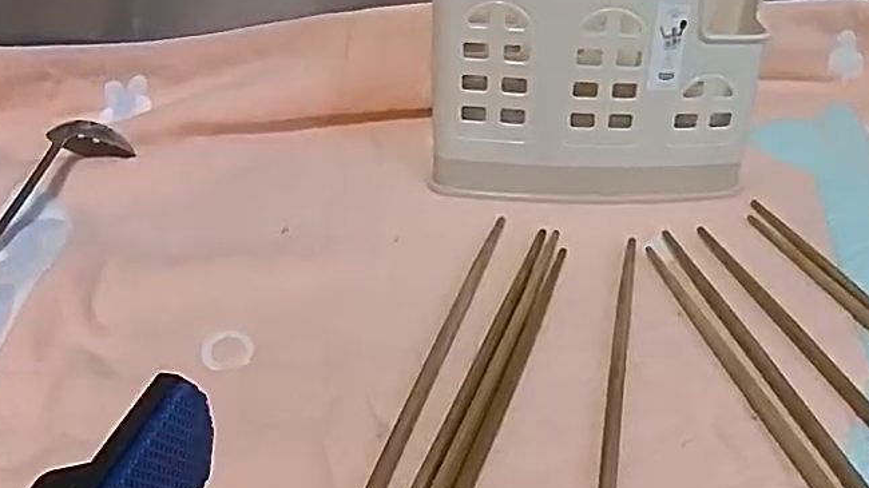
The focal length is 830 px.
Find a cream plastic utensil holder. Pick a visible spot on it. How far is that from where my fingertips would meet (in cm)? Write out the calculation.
Where the fingertips would meet: pixel (542, 364), depth ~ 13.1 cm
Cream plastic utensil holder: pixel (591, 67), depth ~ 45.3 cm
Forward = object depth - fingertip depth = 45.3 - 13.1 = 32.2 cm
Right of the fingertips ~ 2.7 cm
Down from the fingertips ~ -8.0 cm
Distance = sqrt(forward**2 + right**2 + down**2) = sqrt(32.2**2 + 2.7**2 + (-8.0)**2) = 33.3 cm
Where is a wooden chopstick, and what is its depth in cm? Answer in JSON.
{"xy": [457, 309], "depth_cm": 39.5}
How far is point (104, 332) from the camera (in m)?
0.35
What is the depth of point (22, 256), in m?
0.38
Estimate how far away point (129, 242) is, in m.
0.41
